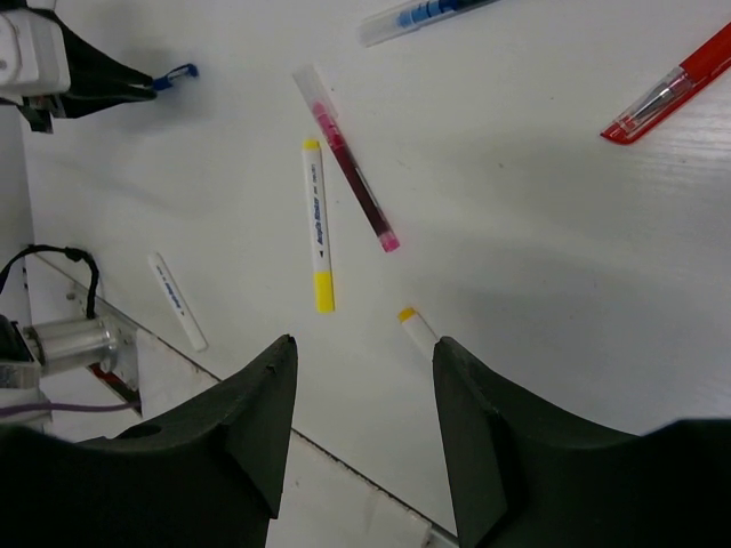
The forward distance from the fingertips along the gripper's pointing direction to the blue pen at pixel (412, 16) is 19 centimeters.
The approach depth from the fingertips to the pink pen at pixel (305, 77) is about 23 centimeters.
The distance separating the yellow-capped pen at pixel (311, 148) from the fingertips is 20 centimeters.
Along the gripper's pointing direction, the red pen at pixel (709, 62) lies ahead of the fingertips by 10 centimeters.
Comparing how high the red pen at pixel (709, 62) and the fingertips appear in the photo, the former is higher.
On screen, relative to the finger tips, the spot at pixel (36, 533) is lower.
